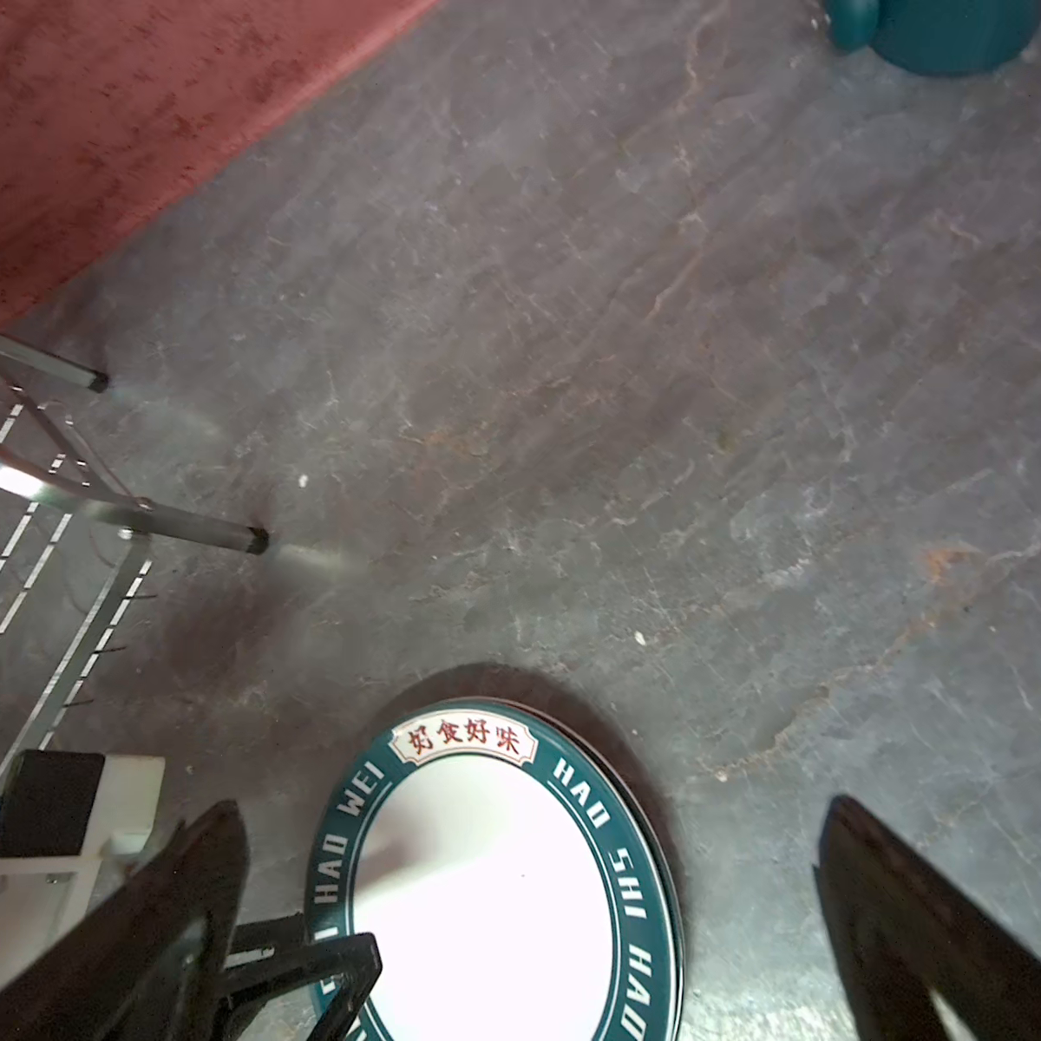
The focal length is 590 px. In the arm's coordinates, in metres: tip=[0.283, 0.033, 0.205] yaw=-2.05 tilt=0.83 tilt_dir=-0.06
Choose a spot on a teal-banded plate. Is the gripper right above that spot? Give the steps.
Teal-banded plate: at (484, 854)
Where the gripper would land: (686, 738)
Offset right in the picture: about -0.095 m
Offset up in the picture: about -0.051 m
Picture right, in the arm's axes = (cos(yaw), sin(yaw)) = (cos(-2.05), sin(-2.05)) = (-0.461, -0.887)
Picture up, in the arm's axes = (-sin(yaw), cos(yaw)) = (0.887, -0.461)
Move = offset right * picture right + offset up * picture up = -0.095 * (-0.461, -0.887) + (-0.051) * (0.887, -0.461) = (-0.001, 0.108) m
New position = tip + move = (0.283, 0.033) + (-0.001, 0.108) = (0.282, 0.141) m
Length of the move = sqrt((-0.001)^2 + 0.108^2) = 0.108 m
Lined up (within 0.02 m)? 0.108 >= 0.02, so no
